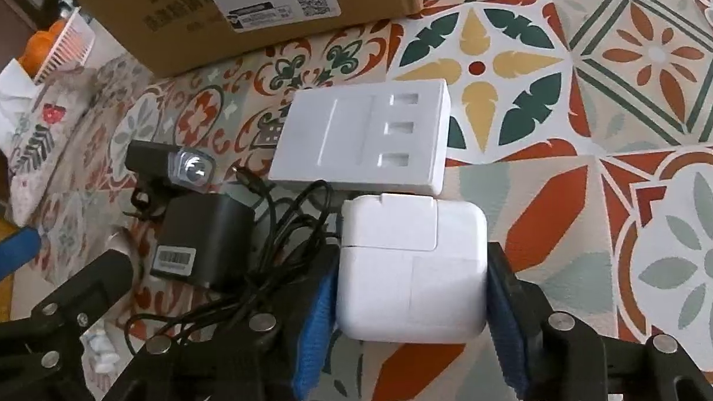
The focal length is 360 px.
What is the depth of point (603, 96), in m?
0.142
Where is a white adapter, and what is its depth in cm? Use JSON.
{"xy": [413, 255], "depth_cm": 10.3}
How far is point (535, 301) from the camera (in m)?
0.086
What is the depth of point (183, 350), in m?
0.067
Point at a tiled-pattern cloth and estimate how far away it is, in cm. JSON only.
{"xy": [662, 138], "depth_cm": 12.5}
